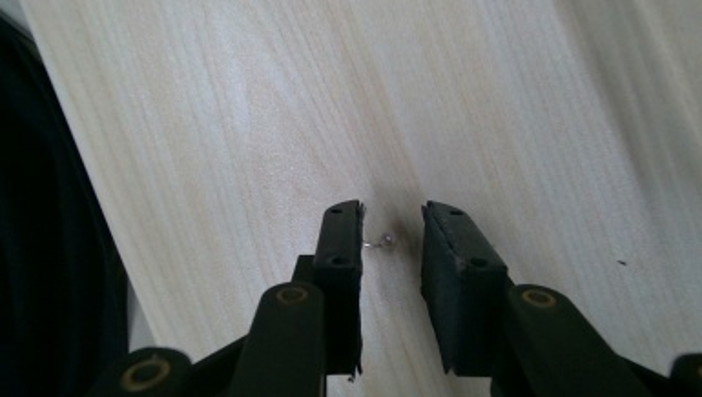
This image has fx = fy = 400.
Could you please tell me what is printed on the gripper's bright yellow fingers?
The fingers are black, not bright yellow.
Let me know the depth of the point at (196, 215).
13.1 centimeters.
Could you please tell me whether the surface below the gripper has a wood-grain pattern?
Yes, the surface has a light wood-grain pattern.
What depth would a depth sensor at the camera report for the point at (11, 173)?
19.9 centimeters.
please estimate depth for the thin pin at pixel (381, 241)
12.1 centimeters.
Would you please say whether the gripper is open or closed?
The gripper is open, with a gap between its fingers.
